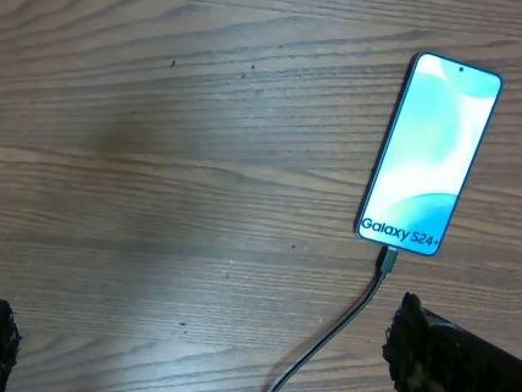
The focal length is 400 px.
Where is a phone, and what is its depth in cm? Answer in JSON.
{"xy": [448, 101], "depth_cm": 31.5}
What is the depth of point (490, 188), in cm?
33.8
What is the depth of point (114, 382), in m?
0.354
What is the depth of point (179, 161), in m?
0.323
